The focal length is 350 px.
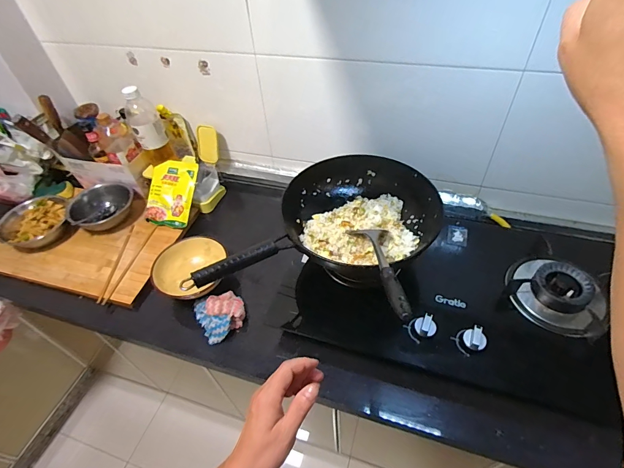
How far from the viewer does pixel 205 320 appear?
78.9 centimetres

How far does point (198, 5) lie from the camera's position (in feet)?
4.483

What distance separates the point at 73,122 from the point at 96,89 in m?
0.118

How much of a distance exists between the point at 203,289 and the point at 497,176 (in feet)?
2.474

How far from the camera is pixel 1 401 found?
113.3cm

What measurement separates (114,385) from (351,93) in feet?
4.634

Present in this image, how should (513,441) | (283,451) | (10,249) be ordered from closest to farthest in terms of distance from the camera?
(283,451) < (513,441) < (10,249)

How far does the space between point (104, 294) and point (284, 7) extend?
0.776 m

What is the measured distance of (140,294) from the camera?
841 millimetres

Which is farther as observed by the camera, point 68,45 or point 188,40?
point 188,40

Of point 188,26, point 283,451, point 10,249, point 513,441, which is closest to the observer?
point 283,451

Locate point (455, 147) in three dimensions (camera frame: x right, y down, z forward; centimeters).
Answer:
(36.5, -22.0, 88.5)

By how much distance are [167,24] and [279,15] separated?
781 millimetres

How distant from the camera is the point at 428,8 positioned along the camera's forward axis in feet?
2.391

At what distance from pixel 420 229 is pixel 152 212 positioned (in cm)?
70.9

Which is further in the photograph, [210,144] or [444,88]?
[210,144]

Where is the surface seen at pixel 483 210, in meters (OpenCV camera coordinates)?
(0.446, -0.061, 0.904)

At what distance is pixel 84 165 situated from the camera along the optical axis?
3.320ft

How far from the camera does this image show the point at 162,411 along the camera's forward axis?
1.345 metres

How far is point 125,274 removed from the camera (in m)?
0.876

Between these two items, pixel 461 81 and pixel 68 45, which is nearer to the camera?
pixel 461 81

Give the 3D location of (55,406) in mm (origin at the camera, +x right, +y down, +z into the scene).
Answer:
(-918, 617, 1248)

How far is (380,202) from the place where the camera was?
0.784 m
